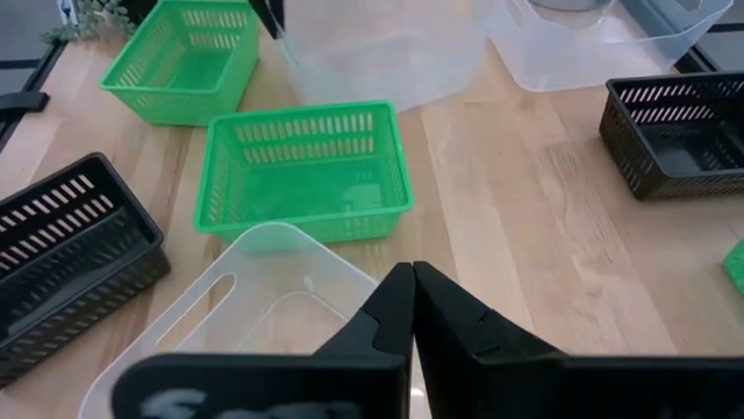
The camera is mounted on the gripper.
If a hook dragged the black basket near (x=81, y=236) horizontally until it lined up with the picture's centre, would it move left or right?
right
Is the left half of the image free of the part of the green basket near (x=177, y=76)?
no
